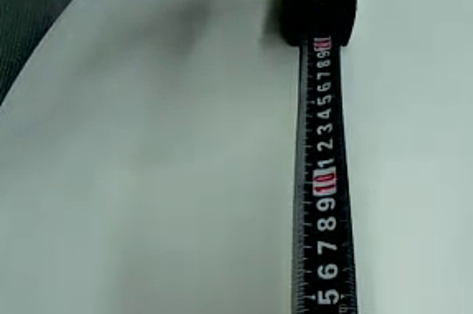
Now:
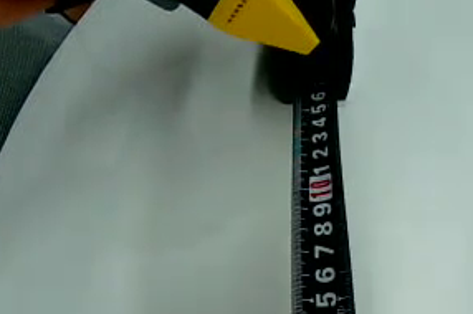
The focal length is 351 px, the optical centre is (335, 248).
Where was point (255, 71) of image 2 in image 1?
[265, 19]
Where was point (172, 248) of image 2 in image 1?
[178, 158]
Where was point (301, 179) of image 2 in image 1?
[304, 98]
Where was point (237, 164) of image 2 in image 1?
[244, 91]
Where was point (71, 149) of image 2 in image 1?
[84, 81]
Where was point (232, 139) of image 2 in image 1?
[240, 72]
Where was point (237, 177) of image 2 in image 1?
[243, 102]
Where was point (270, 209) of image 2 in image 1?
[272, 127]
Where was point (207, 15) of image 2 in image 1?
out of view
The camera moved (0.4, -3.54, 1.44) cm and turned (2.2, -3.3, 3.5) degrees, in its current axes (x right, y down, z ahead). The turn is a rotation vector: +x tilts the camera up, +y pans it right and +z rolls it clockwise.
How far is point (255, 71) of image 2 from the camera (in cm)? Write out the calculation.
Match in image 1: (265, 19)
Lens distortion: too large to triangulate
Estimated depth: about 19.9 cm
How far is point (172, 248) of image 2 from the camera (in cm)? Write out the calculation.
Match in image 1: (178, 158)
Lens distortion: too large to triangulate
Estimated depth: about 15.6 cm
